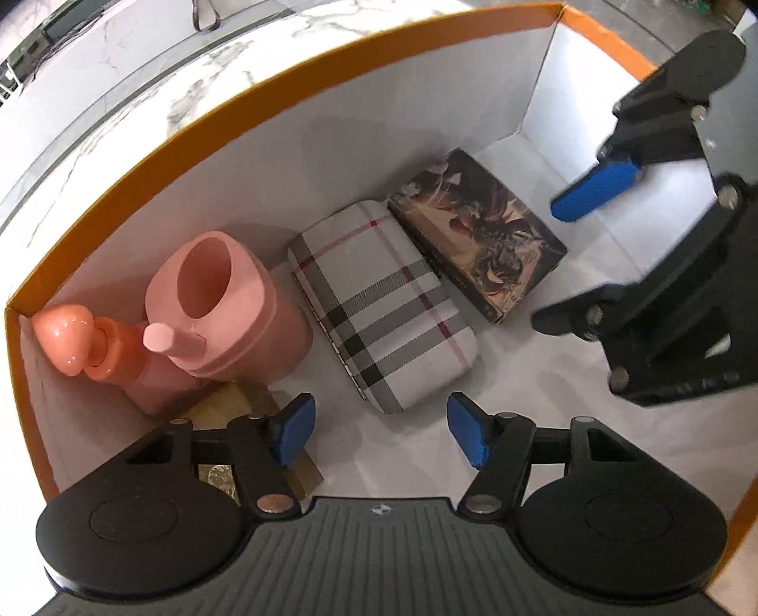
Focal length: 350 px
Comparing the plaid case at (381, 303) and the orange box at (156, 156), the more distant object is the plaid case.
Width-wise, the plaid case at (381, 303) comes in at 6 cm.
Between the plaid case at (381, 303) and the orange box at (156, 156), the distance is 11 cm.
